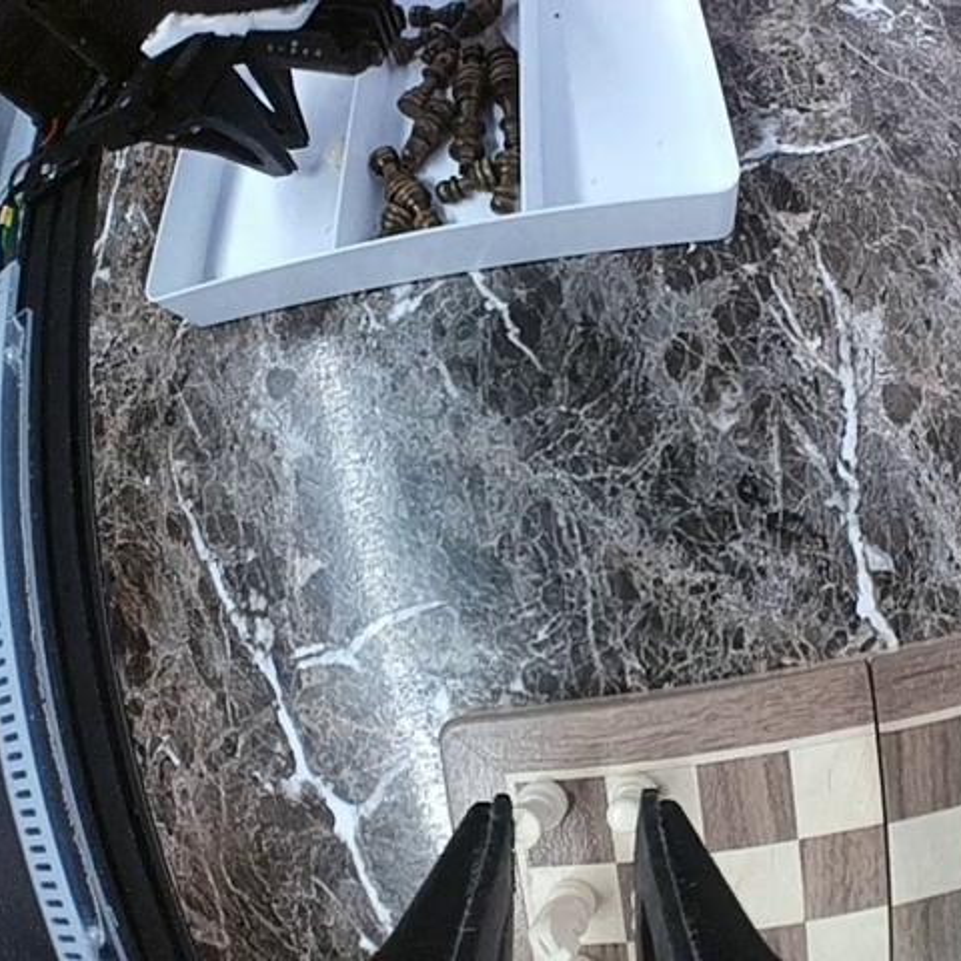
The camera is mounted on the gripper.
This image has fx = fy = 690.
Find the offset of the white tray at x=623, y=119 from the fingertip point, expressed in the gripper frame.
A. left by 2.2cm, up by 11.4cm, forward by 25.8cm B. right by 2.2cm, down by 11.4cm, forward by 25.8cm C. left by 2.2cm, down by 11.4cm, forward by 25.8cm D. right by 2.2cm, up by 11.4cm, forward by 25.8cm
D. right by 2.2cm, up by 11.4cm, forward by 25.8cm
how far is the pawn at x=619, y=789 off the gripper centerline, left or right?
right by 1.4cm
what is distance of the pawn at x=619, y=789 to the camera
A. 20.1cm B. 10.2cm
A. 20.1cm
